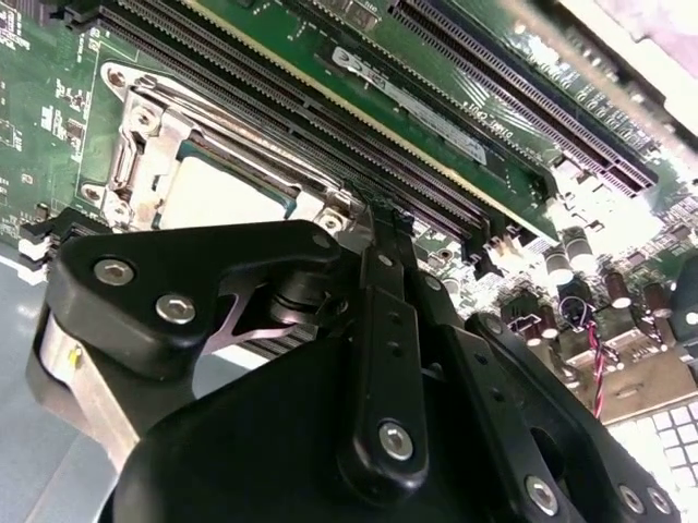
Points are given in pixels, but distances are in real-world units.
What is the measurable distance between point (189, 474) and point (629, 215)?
0.148 meters

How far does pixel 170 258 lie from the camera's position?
0.270ft

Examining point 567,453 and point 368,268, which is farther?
point 368,268

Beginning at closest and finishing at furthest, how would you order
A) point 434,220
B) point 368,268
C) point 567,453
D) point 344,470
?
point 344,470
point 567,453
point 368,268
point 434,220

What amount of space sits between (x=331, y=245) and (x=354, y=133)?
0.130ft

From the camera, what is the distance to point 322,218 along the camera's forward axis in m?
0.154

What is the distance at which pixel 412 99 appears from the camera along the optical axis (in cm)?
11.2

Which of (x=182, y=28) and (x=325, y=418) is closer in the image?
(x=325, y=418)

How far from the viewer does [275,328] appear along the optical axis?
0.107m

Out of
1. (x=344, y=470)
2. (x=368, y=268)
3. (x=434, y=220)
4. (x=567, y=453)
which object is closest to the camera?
(x=344, y=470)

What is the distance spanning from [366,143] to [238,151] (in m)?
0.042

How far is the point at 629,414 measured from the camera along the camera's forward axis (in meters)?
0.159

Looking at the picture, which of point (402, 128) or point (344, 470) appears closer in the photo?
point (344, 470)

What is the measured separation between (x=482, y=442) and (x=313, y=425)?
0.092 feet

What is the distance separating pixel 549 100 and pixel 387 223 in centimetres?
5.7

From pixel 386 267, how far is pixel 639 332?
0.355 feet

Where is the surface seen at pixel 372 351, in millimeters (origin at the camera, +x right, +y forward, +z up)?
(5, 78, -17)

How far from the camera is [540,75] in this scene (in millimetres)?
113

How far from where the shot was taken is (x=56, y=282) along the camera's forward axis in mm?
70

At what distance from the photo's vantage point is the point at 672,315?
0.514 ft

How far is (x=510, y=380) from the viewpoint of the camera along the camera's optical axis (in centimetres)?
10.2

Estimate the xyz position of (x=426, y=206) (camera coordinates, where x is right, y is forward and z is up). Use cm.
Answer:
(2.7, 14.6, 1.8)

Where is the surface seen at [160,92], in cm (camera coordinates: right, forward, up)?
(-5.7, 13.2, 5.1)
